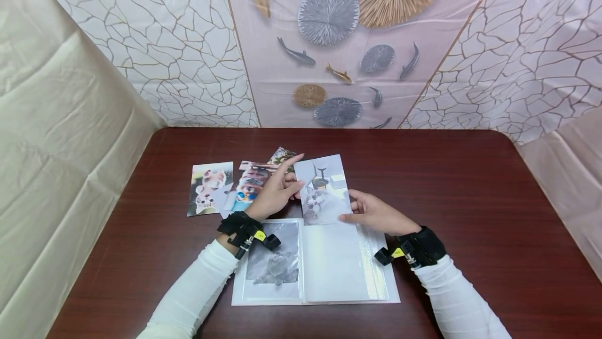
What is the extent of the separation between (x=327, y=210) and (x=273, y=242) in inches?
5.09

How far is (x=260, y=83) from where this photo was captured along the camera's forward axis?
51.8cm

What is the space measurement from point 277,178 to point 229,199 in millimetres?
156

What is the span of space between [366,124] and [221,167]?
1.351 feet

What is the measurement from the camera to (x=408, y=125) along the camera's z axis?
626mm

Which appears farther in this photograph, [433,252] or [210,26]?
[210,26]

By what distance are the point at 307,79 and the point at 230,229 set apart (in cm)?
37.3

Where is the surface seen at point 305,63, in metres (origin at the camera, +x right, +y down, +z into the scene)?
(0.019, -0.235, 0.456)

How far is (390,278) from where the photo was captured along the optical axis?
16.92 inches

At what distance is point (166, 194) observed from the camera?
54.8cm

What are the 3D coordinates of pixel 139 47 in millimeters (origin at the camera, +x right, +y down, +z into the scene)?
(-297, -255, 430)

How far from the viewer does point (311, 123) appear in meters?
0.637

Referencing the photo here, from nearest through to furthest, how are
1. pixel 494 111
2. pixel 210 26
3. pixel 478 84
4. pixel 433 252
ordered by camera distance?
pixel 433 252
pixel 210 26
pixel 478 84
pixel 494 111

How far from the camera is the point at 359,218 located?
41.9 cm

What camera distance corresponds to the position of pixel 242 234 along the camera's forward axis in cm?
41.3

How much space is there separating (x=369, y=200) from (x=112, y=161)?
0.570m

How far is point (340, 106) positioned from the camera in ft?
1.857

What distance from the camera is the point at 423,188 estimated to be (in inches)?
20.44

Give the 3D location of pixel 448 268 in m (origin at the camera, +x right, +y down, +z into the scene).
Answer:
(0.239, 0.171, 0.355)

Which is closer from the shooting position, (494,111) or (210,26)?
(210,26)

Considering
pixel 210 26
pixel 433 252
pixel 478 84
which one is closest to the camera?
pixel 433 252

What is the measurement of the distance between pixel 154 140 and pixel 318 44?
53.7 centimetres

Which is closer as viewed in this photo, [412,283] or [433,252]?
[433,252]
